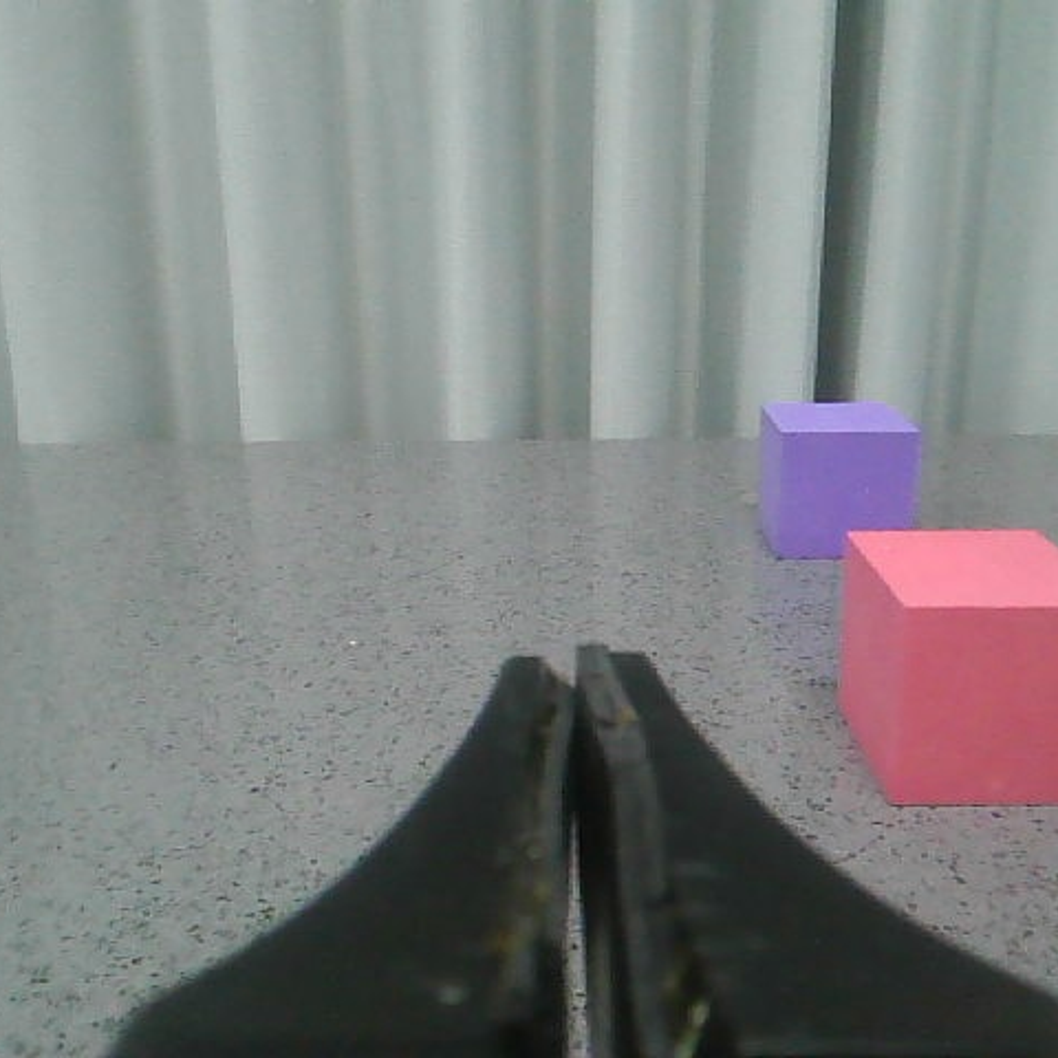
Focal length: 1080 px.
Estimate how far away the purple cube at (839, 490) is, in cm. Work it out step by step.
True span ≈ 7.3 cm
Opposite edges: (839, 404), (839, 556)
Span in pixels = 556 - 404 = 152 px
Depth = focal length · true span / span in pixels = 1080 · 7.3 / 152 = 51.9 cm
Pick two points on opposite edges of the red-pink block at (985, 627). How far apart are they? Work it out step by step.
True span ≈ 8.2 cm
Opposite edges: (985, 532), (985, 803)
Span in pixels = 803 - 532 = 271 px
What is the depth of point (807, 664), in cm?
39.1
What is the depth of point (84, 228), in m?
0.70
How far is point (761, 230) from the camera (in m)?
0.70
